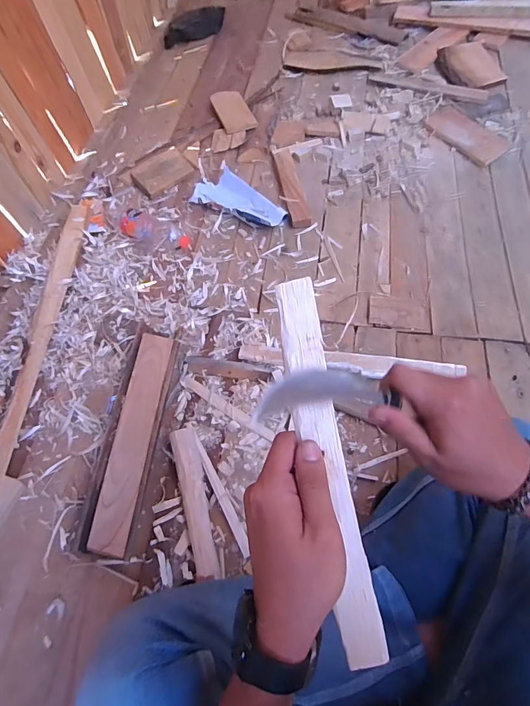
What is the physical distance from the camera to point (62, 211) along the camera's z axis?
3.308 ft

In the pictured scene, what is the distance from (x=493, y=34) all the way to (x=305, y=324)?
1665 millimetres

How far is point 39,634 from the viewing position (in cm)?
60.6

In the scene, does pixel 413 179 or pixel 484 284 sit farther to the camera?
pixel 413 179

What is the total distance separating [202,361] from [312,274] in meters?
0.333

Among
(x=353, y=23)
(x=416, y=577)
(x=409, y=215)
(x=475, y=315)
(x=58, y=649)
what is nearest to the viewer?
(x=416, y=577)

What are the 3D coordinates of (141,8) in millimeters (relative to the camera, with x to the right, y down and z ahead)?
(-426, -1189, 1381)

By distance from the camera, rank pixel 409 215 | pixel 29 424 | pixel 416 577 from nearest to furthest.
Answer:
1. pixel 416 577
2. pixel 29 424
3. pixel 409 215

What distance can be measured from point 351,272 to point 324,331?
6.74 inches

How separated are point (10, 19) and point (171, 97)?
1.687 feet

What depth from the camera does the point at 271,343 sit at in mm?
835

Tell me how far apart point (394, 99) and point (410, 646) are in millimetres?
1375

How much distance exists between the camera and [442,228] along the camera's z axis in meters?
0.995

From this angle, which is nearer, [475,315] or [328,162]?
[475,315]

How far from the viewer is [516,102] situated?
1216 mm

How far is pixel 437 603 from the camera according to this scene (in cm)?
48.8

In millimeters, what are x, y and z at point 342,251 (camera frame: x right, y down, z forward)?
(186, -244, 962)

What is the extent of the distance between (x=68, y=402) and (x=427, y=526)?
65.3cm

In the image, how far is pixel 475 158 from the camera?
1.095 m

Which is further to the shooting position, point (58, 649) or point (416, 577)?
point (58, 649)

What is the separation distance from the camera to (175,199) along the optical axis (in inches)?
42.23

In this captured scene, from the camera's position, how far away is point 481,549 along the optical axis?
0.484 m

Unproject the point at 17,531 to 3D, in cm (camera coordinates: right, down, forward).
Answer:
(-41.8, 30.1, 67.6)
